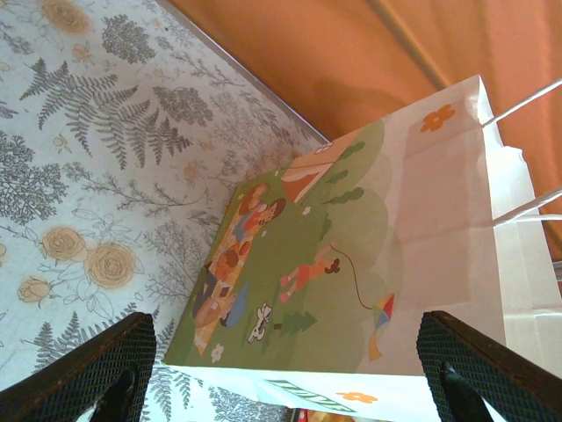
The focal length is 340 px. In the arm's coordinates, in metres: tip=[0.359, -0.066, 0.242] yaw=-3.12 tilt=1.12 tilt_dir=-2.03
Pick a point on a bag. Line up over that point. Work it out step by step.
Bag: at (370, 233)
Going straight down, the gripper lands at: (71, 360)
Offset right in the image ≈ 0.099 m
Offset up in the image ≈ 0.067 m
Image right, in the arm's axes = (cos(yaw), sin(yaw)) = (cos(-3.12), sin(-3.12)) = (-1.000, -0.022)
Image up, in the arm's axes = (-sin(yaw), cos(yaw)) = (0.022, -1.000)
Move = offset right × image right + offset up × image up = 0.099 × (-1.000, -0.022) + 0.067 × (0.022, -1.000) = (-0.098, -0.069) m
Target = tip + move = (0.359, -0.066) + (-0.098, -0.069) = (0.261, -0.135) m
Distance to move = √((-0.098)² + (-0.069)²) = 0.120 m
Lined up before moving (within 0.02 m)? 0.120 ≥ 0.02, so no
